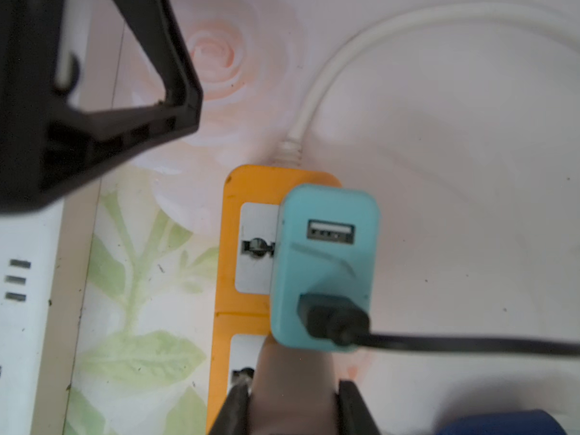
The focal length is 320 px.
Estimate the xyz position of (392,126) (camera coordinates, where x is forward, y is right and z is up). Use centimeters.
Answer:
(16.1, 5.2, 4.2)

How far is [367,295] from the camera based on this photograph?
0.290 feet

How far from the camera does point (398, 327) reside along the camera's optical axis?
167 mm

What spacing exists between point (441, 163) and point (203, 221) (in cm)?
12.2

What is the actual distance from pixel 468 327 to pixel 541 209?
68 mm

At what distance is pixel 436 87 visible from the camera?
16.0 cm

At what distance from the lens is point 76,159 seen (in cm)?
6.5

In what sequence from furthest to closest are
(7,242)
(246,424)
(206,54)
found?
1. (206,54)
2. (7,242)
3. (246,424)

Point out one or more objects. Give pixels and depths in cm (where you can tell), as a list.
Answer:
- thin white cord [437, 17]
- thin black cable [537, 344]
- teal USB charger block [325, 260]: 9.0 cm
- pinkish-beige USB charger block [290, 409]: 7.3 cm

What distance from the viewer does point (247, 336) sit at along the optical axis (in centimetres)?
13.3

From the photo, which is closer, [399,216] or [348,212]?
[348,212]

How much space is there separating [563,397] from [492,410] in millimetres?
39

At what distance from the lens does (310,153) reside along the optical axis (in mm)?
160

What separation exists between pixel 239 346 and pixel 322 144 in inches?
3.72

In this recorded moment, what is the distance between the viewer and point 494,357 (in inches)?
6.71

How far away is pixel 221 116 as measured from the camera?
157mm

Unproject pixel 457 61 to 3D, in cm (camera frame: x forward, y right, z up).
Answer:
(16.0, 8.4, 7.3)

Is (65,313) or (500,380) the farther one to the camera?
(500,380)
